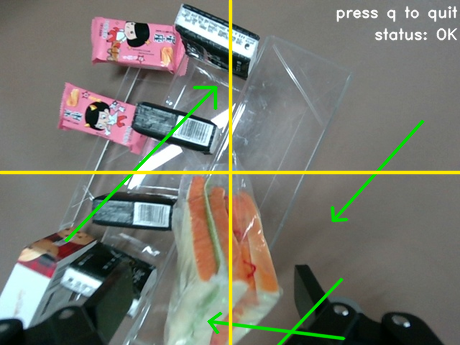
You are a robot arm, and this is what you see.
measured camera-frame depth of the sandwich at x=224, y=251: 146 mm.
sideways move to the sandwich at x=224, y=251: Right by 5 mm.
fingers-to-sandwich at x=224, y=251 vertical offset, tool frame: Up by 13 mm.
